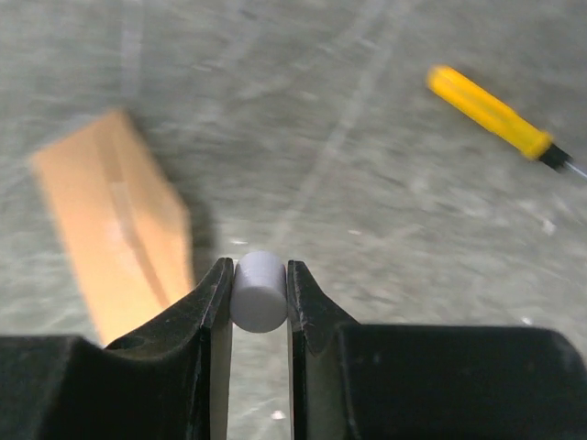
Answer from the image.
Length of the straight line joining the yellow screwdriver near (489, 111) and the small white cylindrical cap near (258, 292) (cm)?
About 20.8 centimeters
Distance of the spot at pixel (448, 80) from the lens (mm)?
About 260 millimeters
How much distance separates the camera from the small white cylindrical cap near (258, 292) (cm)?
About 12.7 centimeters
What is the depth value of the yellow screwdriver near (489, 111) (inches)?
About 10.0 inches
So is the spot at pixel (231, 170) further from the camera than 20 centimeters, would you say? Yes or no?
Yes
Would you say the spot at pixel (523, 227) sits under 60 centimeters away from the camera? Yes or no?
Yes
